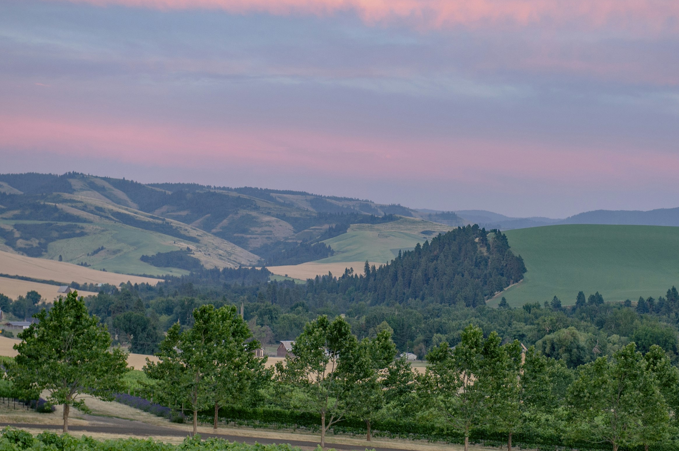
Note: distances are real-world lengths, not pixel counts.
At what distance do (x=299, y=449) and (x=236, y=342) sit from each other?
41.3 metres

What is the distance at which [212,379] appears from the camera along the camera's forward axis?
210ft

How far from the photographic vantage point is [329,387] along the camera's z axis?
61.5 meters

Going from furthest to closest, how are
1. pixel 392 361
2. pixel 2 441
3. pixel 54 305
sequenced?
pixel 392 361
pixel 54 305
pixel 2 441

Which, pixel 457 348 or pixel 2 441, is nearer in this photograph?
pixel 2 441

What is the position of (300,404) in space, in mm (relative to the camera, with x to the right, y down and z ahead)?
(-2999, 14278, 62977)

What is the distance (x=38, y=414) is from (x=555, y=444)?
140 ft

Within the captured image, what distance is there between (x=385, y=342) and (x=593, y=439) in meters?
19.4

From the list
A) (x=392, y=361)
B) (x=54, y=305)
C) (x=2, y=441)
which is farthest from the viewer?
(x=392, y=361)

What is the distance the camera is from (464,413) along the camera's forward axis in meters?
60.0

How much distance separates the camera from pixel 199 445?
87.4ft

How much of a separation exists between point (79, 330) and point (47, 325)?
7.33ft

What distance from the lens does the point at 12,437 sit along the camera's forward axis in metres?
25.6

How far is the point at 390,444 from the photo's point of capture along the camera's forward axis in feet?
205

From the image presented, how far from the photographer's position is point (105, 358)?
59.5 metres

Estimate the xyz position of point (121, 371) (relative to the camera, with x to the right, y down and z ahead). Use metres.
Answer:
(-16.86, 11.43, 63.05)

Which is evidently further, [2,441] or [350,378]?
[350,378]

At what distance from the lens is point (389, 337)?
67182mm

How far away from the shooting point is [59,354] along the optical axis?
189 ft

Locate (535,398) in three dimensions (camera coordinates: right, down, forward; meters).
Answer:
(16.70, 14.81, 65.84)

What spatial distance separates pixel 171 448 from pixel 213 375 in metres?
39.3

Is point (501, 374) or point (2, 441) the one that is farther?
point (501, 374)

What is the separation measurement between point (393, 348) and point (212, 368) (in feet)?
49.4
